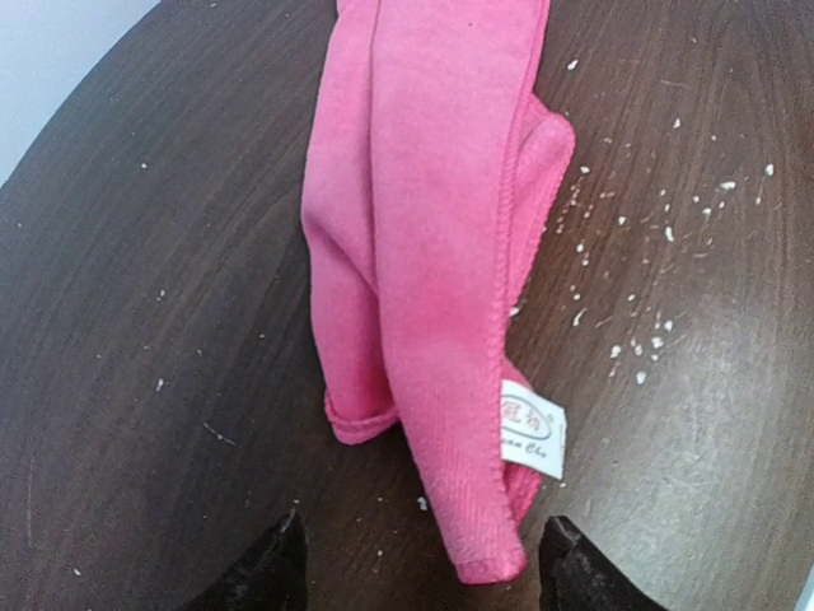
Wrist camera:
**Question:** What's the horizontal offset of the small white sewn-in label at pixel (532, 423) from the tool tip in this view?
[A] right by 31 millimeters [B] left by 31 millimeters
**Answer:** [A]

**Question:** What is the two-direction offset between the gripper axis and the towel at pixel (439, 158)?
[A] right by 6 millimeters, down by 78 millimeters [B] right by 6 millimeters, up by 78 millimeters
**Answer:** [B]

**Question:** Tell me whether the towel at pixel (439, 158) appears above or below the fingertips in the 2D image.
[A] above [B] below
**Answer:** [A]

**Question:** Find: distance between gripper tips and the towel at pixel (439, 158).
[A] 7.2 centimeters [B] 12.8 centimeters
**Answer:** [B]

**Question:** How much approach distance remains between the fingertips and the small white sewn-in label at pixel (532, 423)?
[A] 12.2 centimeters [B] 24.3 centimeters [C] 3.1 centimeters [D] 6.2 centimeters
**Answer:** [C]

